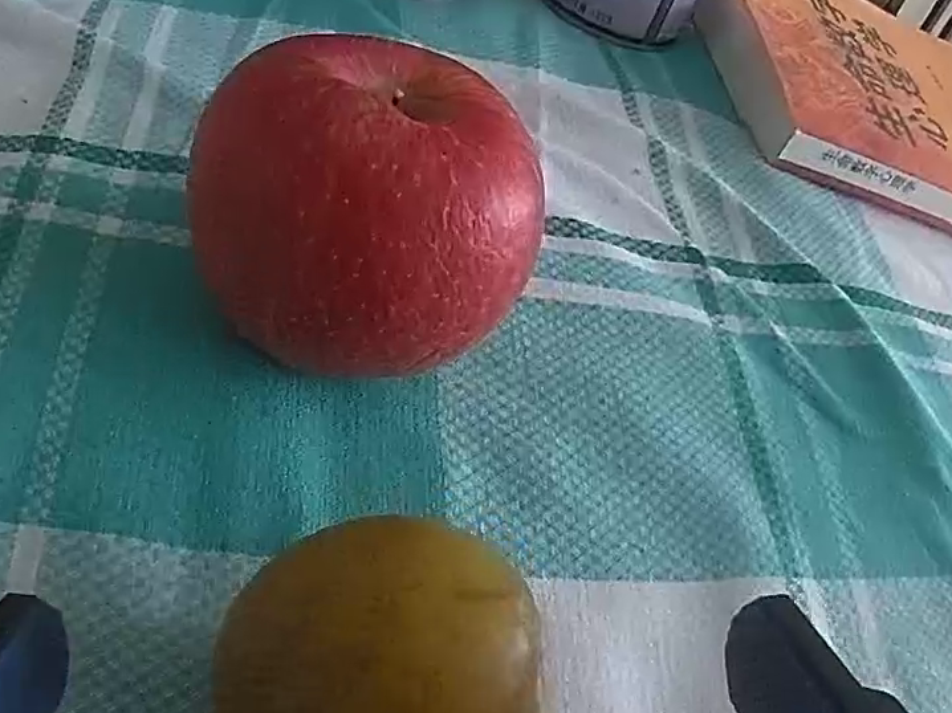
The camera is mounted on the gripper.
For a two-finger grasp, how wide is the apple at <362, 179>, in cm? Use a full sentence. The breadth of the apple at <362, 179> is about 6.4 cm.
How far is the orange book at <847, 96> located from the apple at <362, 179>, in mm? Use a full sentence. The distance from the orange book at <847, 96> to the apple at <362, 179> is 232 mm.
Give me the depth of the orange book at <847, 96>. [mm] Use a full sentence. From the lens, the orange book at <847, 96> is about 261 mm away.
